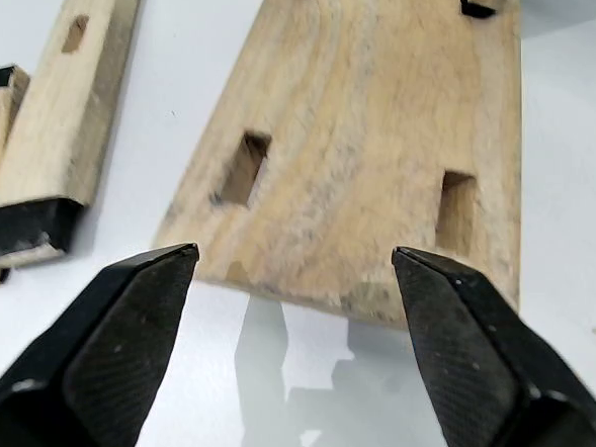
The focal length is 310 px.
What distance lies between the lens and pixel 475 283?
0.07 meters

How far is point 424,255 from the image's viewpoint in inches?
3.78

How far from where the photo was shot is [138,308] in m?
0.07

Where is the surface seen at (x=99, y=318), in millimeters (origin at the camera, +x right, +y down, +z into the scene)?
(-39, 19, 61)

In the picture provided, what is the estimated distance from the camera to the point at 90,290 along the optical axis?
6.8 cm

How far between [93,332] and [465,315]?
7.5 cm

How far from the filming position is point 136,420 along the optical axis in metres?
0.07

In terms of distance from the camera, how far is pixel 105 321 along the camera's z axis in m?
0.06

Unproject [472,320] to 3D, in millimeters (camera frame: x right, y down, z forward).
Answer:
(35, 19, 60)

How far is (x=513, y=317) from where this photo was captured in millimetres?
60

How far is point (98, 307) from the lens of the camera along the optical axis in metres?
0.06

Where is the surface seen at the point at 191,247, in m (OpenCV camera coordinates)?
(-0.037, 0.008, 0.106)

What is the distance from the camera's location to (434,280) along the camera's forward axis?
76mm
